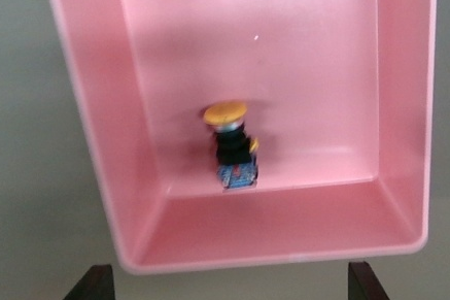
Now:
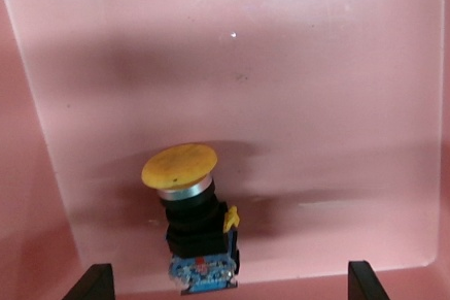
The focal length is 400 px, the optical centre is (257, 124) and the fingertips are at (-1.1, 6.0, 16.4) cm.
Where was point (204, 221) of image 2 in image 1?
[238, 144]
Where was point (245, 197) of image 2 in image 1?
[262, 133]
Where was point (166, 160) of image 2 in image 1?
[218, 107]
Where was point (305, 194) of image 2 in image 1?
[297, 134]
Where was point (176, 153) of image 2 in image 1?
[223, 104]
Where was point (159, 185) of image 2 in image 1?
[215, 121]
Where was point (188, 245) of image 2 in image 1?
[229, 157]
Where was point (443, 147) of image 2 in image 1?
[379, 104]
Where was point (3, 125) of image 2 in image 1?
[123, 84]
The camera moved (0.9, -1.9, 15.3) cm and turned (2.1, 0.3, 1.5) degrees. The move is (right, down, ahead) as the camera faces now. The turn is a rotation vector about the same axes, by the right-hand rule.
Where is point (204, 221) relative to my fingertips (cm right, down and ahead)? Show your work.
Same point in image 1: (238, 144)
Lens distortion: small
With the camera's turn undone = (238, 144) rotated by (-2.1, -0.3, -1.5) degrees = (237, 159)
Parallax in y = 159 - 221 = -62 px
Pixels from centre = 159 - 124 = 35 px
Depth = (focal length · move down - pixels from centre · move ahead) / parallax = (400 · (-1.9) - 35 · 15.3) / (-62) = (-760 - 535.5) / (-62) = -1295.5 / (-62) = 20.9 cm
Right of the camera = (x - centre x) · depth / focal length = (204 - 257) · 20.9 / 400 = -2.8 cm
Down from the camera = (y - centre y) · depth / focal length = (221 - 124) · 20.9 / 400 = 5.1 cm
From the fingertips = (right, down, depth) - fingertips = (-2.8, 5.1, 20.9) - (-1.1, 6.0, 16.4) = (-1.7, -0.9, 4.5) cm
Would the fingertips close on that exact spot? no
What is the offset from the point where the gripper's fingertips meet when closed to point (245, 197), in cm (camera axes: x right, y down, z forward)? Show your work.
Same point in image 1: (262, 133)
Lens distortion: small
With the camera's turn undone = (262, 133) rotated by (-2.1, -0.3, -1.5) degrees = (260, 148)
Parallax in y = 148 - 197 = -49 px
Pixels from centre = 148 - 124 = 24 px
Depth = (focal length · move down - pixels from centre · move ahead) / parallax = (400 · (-1.9) - 24 · 15.3) / (-49) = (-760 - 367.2) / (-49) = -1127.2 / (-49) = 23.0 cm
Right of the camera = (x - centre x) · depth / focal length = (245 - 257) · 23.0 / 400 = -0.7 cm
Down from the camera = (y - centre y) · depth / focal length = (197 - 124) · 23.0 / 400 = 4.2 cm
From the fingertips = (right, down, depth) - fingertips = (-0.7, 4.2, 23.0) - (-1.1, 6.0, 16.4) = (0.4, -1.8, 6.6) cm
Would the fingertips close on that exact spot? no
